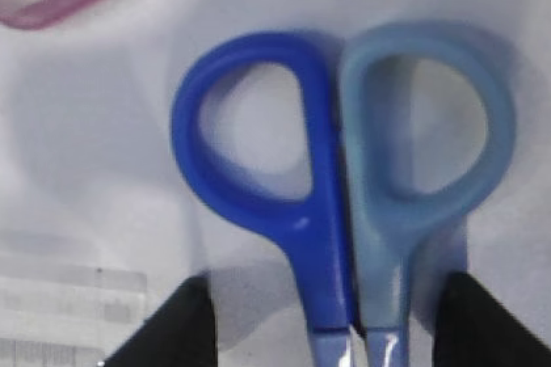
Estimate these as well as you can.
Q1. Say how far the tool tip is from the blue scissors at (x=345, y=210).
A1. About 21 mm.

